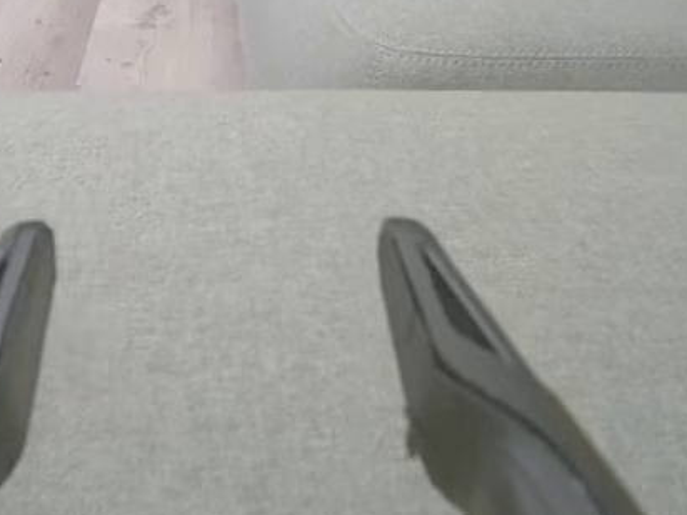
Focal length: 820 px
<question>From where this photo was taken, how far away is pixel (159,67) (m)? A rough figure will do.</question>
<answer>1.31 metres</answer>
<question>need distance pixel (536,262) to pixel (372,114)
(in m) A rough figure will do.</question>
<answer>0.14 metres</answer>
<question>Camera-to-pixel (29,287) range (m)? A rough figure will do.</question>
<answer>0.09 metres</answer>
<question>Range to pixel (22,55) (m)? A rough figure will do.</question>
<answer>1.30 metres</answer>
<question>What distance is pixel (456,29) from the camera at (m)? A rough figure will do.</question>
<answer>0.59 metres</answer>
<question>Estimate the camera's range to pixel (536,262). (in m) A rough figure will do.</question>
<answer>0.29 metres</answer>
<question>Pixel (372,114): more than 0.82 metres from the lens or not?</question>
<answer>No</answer>
<question>Calculate the distance from pixel (22,55) to pixel (159,67). (in m) A rough figure will do.</question>
<answer>0.24 metres</answer>
